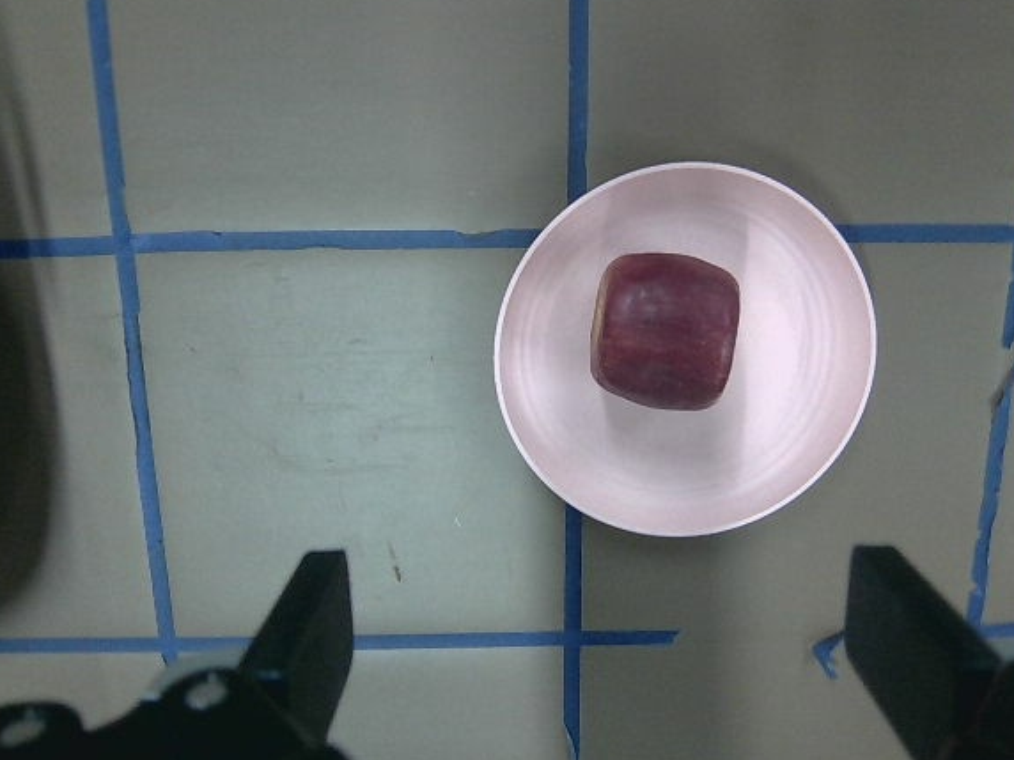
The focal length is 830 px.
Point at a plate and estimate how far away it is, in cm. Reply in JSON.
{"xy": [655, 472], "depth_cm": 45.5}
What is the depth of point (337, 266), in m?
0.437
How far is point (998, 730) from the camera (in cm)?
8.9
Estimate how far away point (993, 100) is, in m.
0.422
